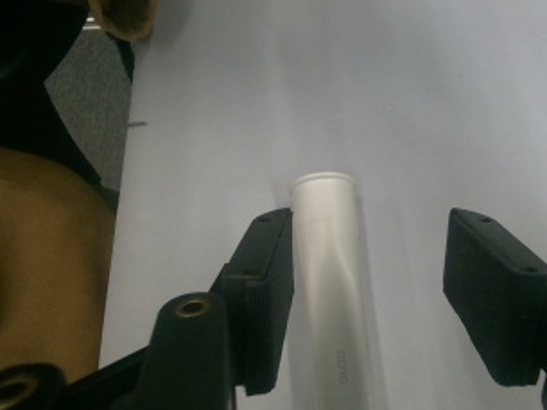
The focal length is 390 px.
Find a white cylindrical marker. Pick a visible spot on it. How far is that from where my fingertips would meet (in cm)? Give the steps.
Where the fingertips would meet: at (359, 237), depth ≈ 11.2 cm
White cylindrical marker: at (327, 219), depth ≈ 14.2 cm
Forward = object depth − fingertip depth = 14.2 − 11.2 = 3.0 cm
Right of the fingertips ≈ -0.9 cm
Down from the fingertips ≈ -0.5 cm
Total distance = √(forward² + right² + down²) = √(3.0² + (-0.9)² + (-0.5)²) = 3.2 cm
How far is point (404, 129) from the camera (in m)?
0.183
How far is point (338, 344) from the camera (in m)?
0.129
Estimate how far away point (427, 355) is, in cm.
14.9
